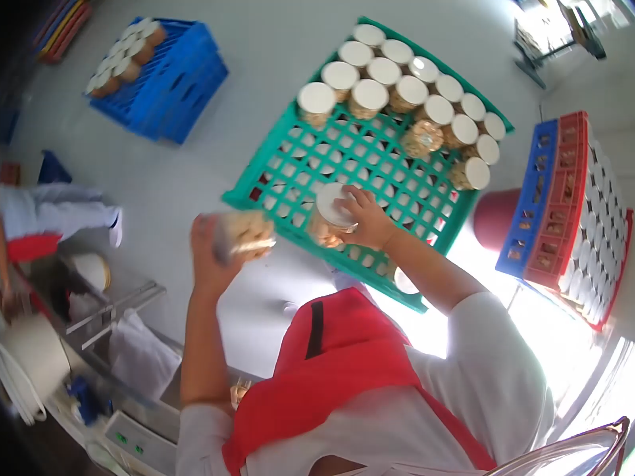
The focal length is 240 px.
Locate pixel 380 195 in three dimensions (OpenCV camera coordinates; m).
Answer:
(0.197, -0.134, 0.742)

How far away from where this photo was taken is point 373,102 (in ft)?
1.94

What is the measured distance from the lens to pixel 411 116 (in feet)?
2.26

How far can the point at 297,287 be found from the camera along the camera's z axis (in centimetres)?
113.1

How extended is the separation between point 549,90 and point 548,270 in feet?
6.96

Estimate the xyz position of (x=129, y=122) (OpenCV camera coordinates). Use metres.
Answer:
(-0.767, -0.454, 0.671)

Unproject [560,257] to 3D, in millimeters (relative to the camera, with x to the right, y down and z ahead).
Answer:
(644, 52, 400)

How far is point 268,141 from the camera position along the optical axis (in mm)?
658

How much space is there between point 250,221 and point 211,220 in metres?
0.07

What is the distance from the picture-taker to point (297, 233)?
2.364 ft

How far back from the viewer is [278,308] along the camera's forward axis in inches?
46.96

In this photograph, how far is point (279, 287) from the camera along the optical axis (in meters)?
1.16

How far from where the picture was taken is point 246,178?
2.146ft

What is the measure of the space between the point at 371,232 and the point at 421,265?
0.359ft

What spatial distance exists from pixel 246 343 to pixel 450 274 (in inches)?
49.47

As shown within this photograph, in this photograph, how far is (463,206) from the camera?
698 millimetres

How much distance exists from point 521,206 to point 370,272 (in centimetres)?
59.3

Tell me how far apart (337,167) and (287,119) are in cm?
21.5
